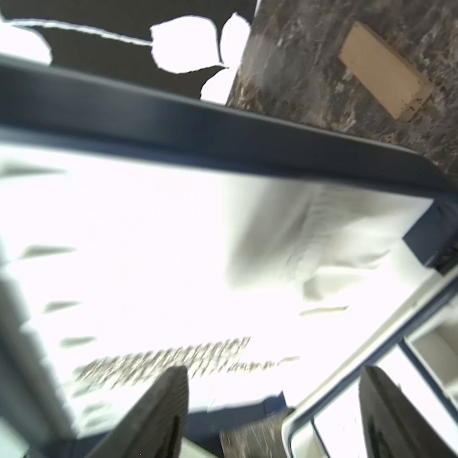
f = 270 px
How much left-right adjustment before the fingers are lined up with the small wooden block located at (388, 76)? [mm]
right 76 mm
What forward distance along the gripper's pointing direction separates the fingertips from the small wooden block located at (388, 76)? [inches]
about 5.4 in
